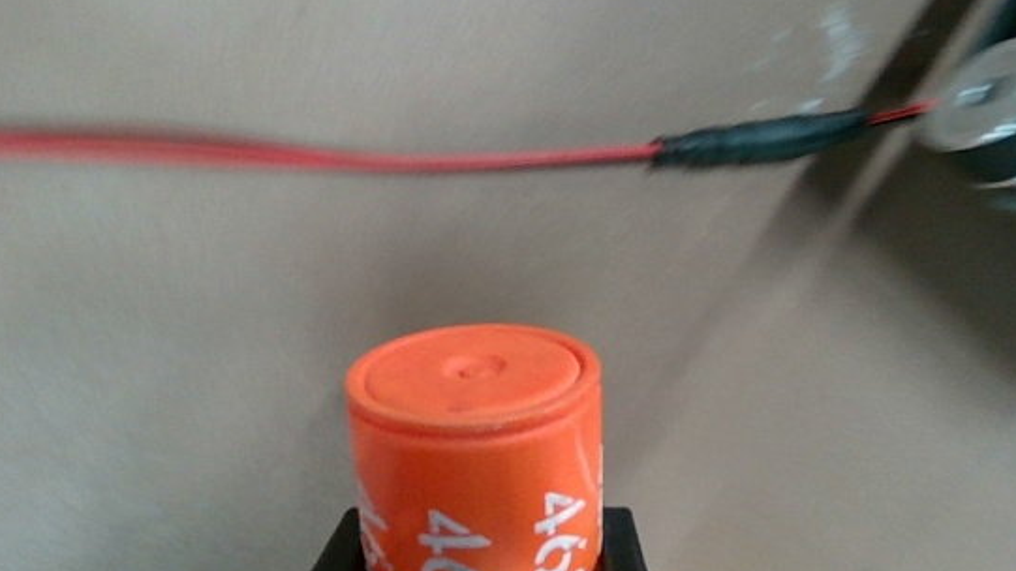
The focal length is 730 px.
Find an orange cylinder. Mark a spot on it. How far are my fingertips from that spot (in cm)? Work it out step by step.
Where the fingertips would meet: at (489, 546), depth: about 16.4 cm
Orange cylinder: at (474, 417), depth: about 11.8 cm
Ahead = object depth - fingertip depth = 11.8 - 16.4 = -4.6 cm
Right of the fingertips: about 0.0 cm
Down from the fingertips: about -3.8 cm
Straight-line distance = sqrt(ahead^2 + right^2 + down^2) = sqrt((-4.6)^2 + 0.0^2 + (-3.8)^2) = 6.0 cm
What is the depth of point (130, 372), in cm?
17.2
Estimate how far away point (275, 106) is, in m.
0.168
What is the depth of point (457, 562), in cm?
12.2
